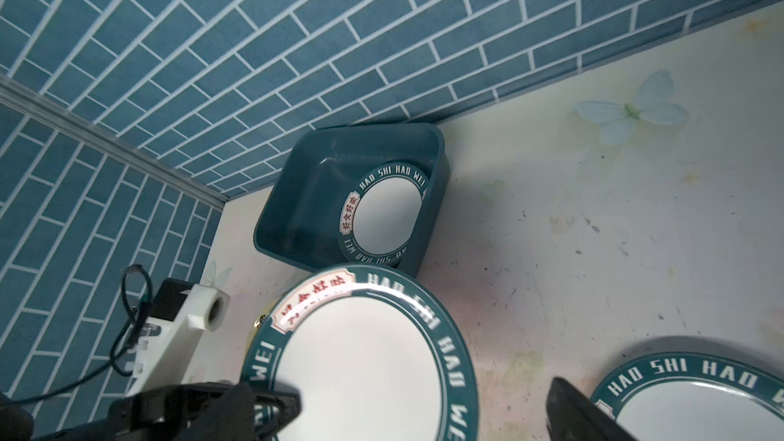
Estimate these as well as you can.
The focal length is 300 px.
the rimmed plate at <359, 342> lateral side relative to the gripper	left
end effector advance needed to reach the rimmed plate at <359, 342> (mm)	109
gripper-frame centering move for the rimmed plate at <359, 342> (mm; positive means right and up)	-27, -97
